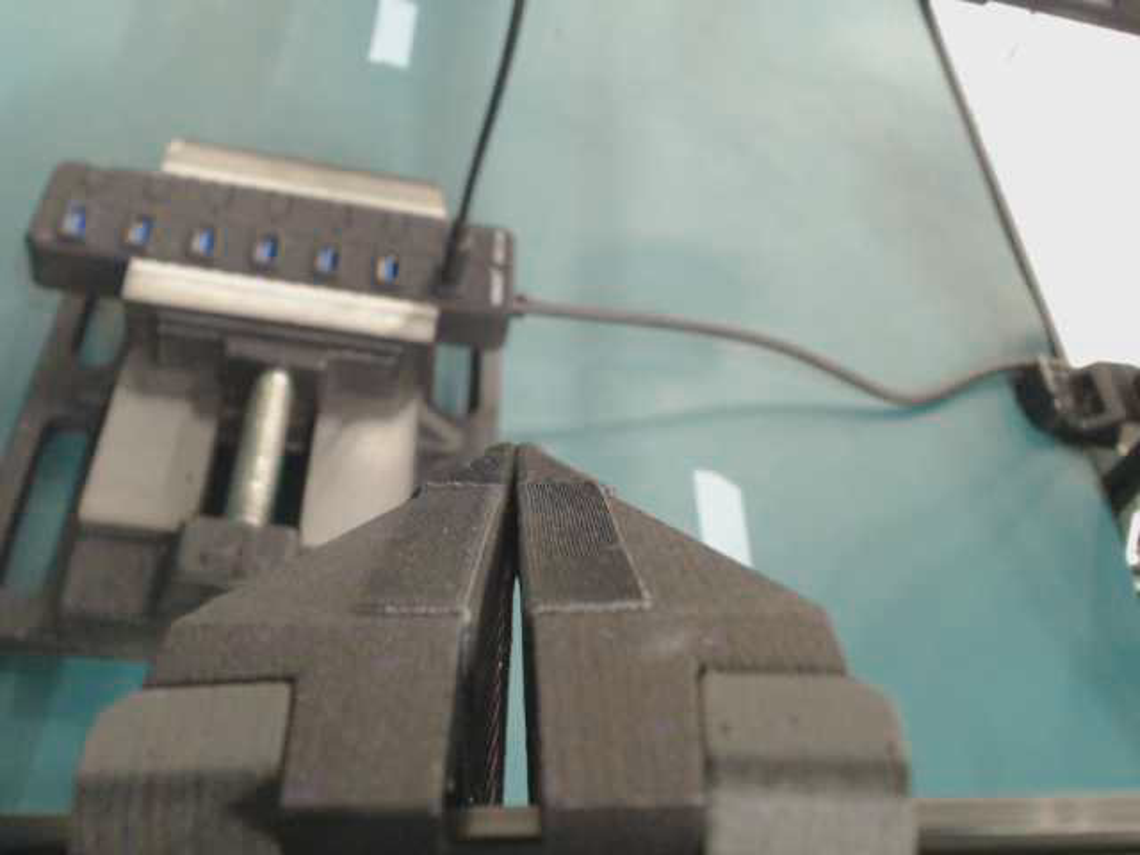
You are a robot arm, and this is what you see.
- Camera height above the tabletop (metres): 0.329
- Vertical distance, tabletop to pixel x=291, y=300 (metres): 0.054
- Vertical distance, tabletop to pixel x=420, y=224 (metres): 0.055
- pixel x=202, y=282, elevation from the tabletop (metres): 0.053
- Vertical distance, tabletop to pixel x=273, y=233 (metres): 0.054
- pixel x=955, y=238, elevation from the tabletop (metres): 0.000
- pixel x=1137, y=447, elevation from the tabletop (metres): 0.018
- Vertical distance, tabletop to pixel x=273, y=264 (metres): 0.054
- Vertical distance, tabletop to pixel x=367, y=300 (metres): 0.054
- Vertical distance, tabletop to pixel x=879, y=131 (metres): 0.000
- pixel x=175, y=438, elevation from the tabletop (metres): 0.027
